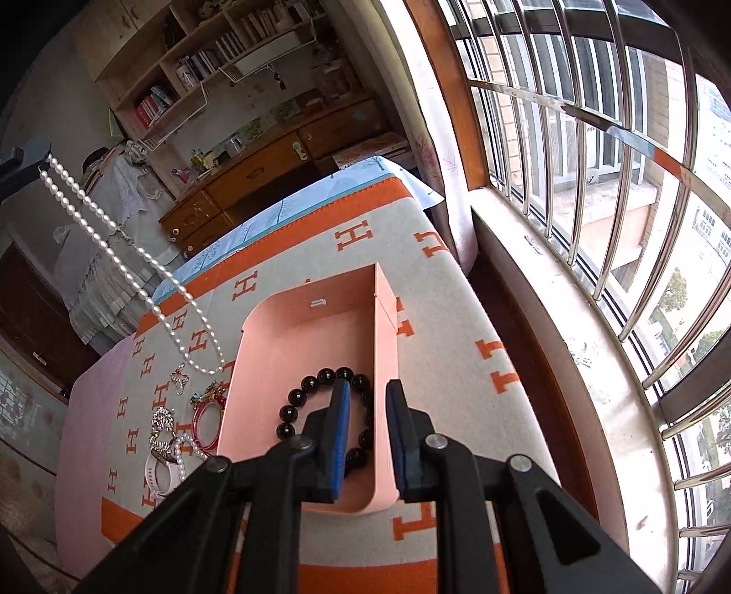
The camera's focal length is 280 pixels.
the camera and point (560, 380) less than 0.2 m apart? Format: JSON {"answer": false}
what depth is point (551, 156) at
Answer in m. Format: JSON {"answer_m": 0.449}
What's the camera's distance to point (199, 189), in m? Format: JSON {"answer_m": 1.021}
